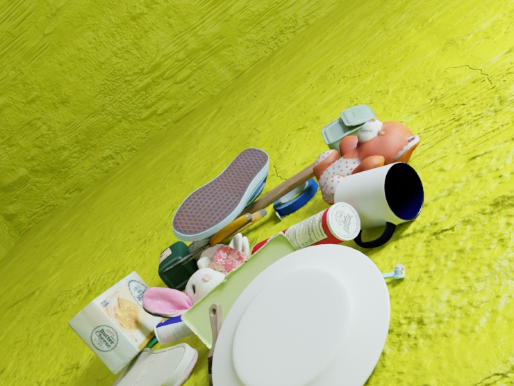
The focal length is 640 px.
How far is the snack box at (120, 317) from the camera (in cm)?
102.8
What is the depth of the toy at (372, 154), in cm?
100.0
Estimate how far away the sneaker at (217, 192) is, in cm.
110.9
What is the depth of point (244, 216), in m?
1.161
